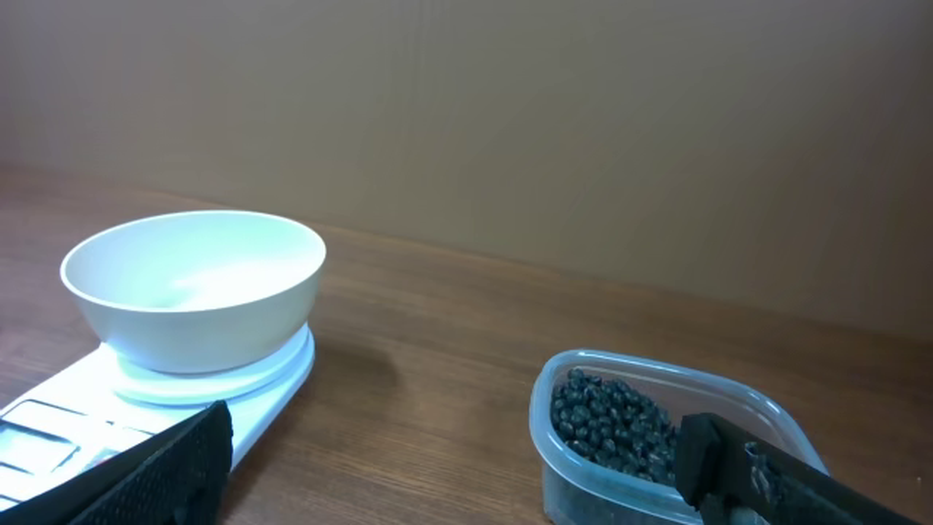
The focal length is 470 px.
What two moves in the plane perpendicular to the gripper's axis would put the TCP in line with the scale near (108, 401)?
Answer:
left by 23.0 centimetres, then down by 13.8 centimetres
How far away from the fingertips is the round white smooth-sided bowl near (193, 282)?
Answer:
38.1 centimetres
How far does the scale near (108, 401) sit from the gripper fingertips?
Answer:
31.5 centimetres
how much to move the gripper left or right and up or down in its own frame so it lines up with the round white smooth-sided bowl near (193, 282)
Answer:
left by 23.0 centimetres, then down by 11.1 centimetres
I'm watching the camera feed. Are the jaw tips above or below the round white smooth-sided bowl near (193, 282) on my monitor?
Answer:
below
